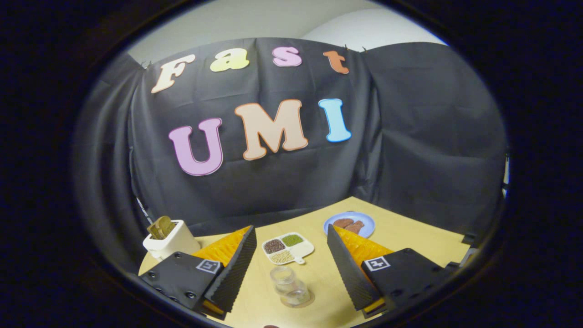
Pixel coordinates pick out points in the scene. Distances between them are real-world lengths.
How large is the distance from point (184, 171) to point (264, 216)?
485mm

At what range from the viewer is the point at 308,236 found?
49.3cm

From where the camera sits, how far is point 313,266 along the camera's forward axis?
34.5 cm

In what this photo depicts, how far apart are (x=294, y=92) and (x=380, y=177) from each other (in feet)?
3.07

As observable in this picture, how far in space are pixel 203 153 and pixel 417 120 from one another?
1335mm

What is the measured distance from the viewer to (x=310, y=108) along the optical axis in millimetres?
750

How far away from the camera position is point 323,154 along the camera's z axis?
0.80m

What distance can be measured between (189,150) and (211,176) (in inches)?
7.36

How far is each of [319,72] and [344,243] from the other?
1.03 m

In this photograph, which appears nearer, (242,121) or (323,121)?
(242,121)

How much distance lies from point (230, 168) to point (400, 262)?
2.305ft

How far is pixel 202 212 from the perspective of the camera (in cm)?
62.5

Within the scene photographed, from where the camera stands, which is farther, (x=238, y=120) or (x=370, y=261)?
(x=238, y=120)

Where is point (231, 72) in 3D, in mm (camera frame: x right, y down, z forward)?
(-347, -596, 572)

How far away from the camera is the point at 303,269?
0.34m

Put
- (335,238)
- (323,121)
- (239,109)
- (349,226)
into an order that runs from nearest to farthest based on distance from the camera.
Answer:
(335,238)
(349,226)
(239,109)
(323,121)

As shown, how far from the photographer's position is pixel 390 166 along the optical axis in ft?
3.19

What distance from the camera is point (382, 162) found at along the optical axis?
1.03 meters

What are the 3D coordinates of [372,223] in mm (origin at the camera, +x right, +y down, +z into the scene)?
(294, 238, 490)

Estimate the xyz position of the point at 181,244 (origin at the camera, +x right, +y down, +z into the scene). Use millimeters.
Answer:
(-361, 270, 305)

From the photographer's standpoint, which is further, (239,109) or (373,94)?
(373,94)

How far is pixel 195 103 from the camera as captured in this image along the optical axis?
543 millimetres

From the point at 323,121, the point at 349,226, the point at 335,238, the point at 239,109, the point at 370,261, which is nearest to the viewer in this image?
the point at 370,261
